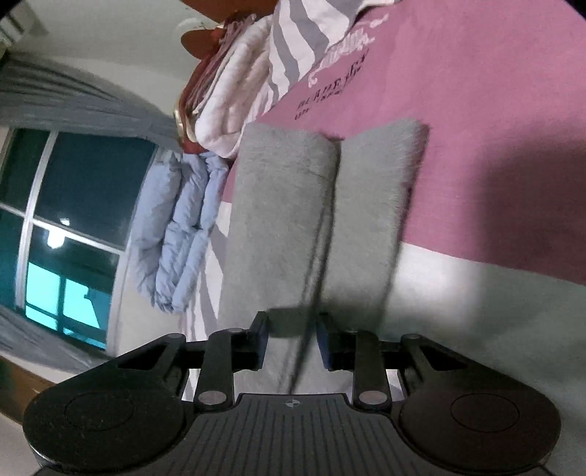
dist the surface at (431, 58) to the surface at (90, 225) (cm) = 197.1
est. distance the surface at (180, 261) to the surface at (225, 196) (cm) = 28.1
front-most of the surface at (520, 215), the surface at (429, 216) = surface at (520, 215)
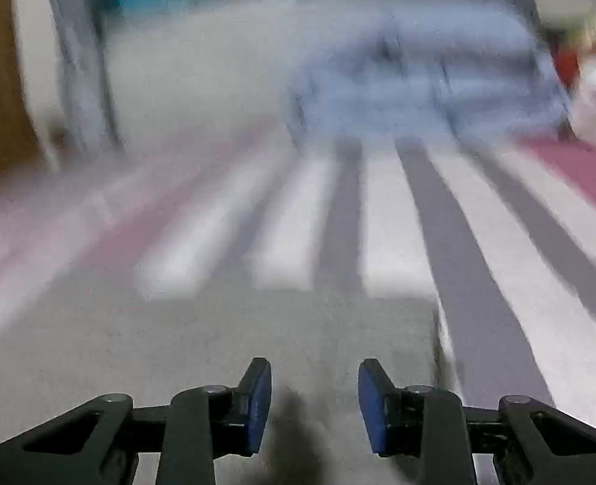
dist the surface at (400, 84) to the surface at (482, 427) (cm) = 75.8
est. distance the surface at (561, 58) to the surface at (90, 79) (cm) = 159.8
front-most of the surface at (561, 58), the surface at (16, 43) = surface at (561, 58)
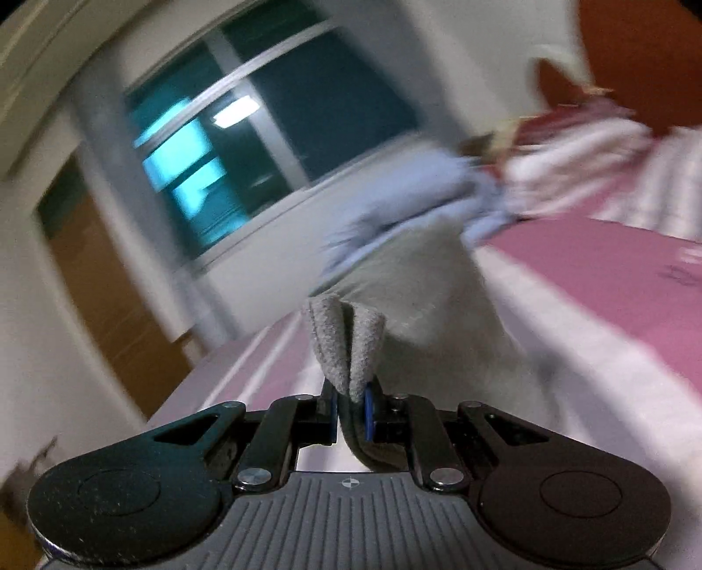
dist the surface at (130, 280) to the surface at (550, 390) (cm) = 222.3
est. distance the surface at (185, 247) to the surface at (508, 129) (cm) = 179.8
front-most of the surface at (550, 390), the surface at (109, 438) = surface at (550, 390)
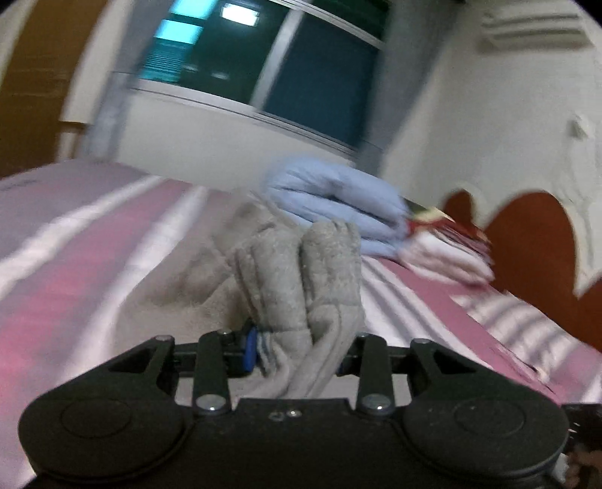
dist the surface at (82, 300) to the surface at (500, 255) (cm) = 146.8
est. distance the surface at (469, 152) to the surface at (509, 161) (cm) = 33.0
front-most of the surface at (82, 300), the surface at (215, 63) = surface at (82, 300)
